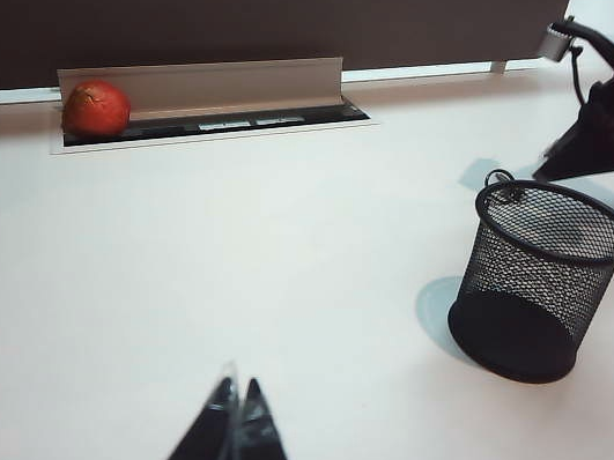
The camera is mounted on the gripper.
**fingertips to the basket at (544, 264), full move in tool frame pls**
14.5 cm right; 9.3 cm down; 16.5 cm forward

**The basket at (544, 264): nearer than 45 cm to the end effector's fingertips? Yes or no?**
yes

